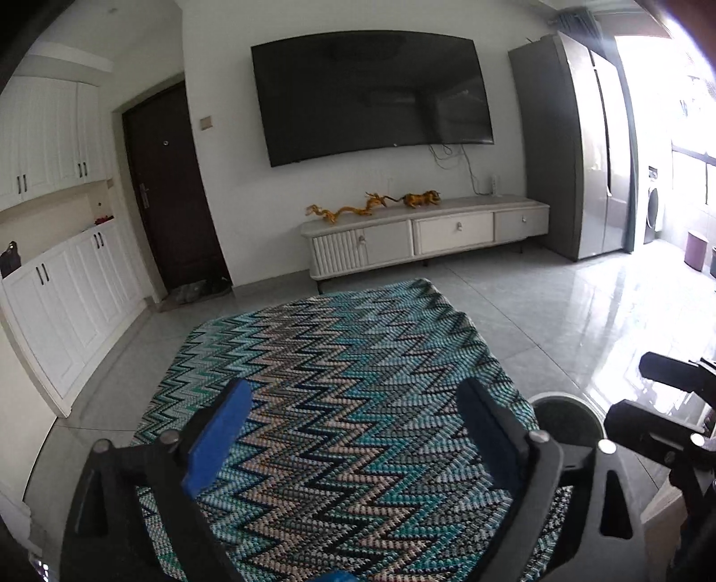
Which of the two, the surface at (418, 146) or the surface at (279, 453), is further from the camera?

That would be the surface at (418, 146).

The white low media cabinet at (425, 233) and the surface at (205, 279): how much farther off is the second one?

It's 2.1 ft farther away.

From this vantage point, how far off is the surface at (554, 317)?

Approximately 3.6 ft.

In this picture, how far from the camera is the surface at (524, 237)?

5.7 ft or so.

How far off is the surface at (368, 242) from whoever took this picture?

Close to 5.2 ft.

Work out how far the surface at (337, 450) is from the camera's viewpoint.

Approximately 0.9 ft.

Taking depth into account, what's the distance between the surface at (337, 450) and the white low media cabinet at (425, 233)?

Somewhere around 5.0 ft.

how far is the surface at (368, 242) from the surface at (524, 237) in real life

About 4.0 ft.

